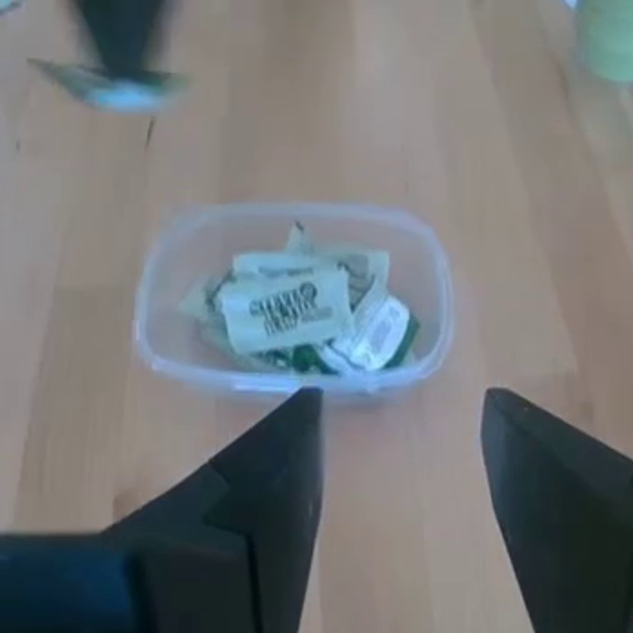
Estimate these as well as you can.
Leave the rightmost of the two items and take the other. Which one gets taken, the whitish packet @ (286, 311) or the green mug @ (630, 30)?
the whitish packet
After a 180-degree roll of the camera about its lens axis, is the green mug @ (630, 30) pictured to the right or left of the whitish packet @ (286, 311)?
left
